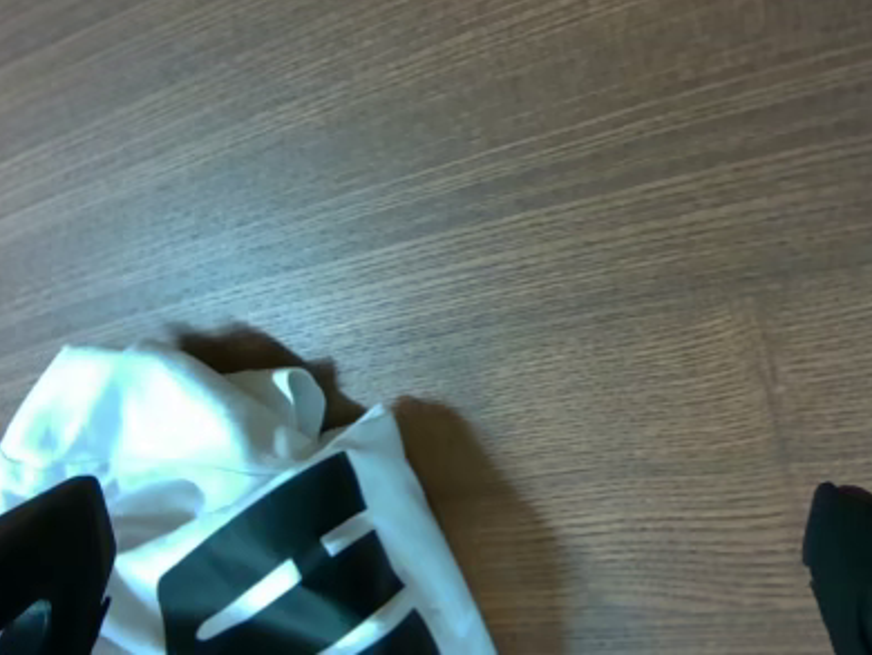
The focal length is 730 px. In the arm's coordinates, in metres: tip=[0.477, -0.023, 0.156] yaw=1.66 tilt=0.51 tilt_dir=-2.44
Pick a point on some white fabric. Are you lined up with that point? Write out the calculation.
White fabric: at (191, 439)
Where the gripper would land: (623, 344)
Offset right in the picture ≈ -0.158 m
Offset up in the picture ≈ -0.041 m
Picture right, in the arm's axes = (cos(yaw), sin(yaw)) = (cos(1.66), sin(1.66)) = (-0.089, 0.996)
Picture up, in the arm's axes = (-sin(yaw), cos(yaw)) = (-0.996, -0.089)
Move = offset right · picture right + offset up · picture up = -0.158 · (-0.089, 0.996) + (-0.041) · (-0.996, -0.089) = (0.055, -0.154) m
Target = tip + move = (0.477, -0.023) + (0.055, -0.154) = (0.532, -0.177) m
Distance to move = √(0.055² + (-0.154)²) = 0.164 m
Lined up (within 0.02 m)? 0.164 ≥ 0.02, so no
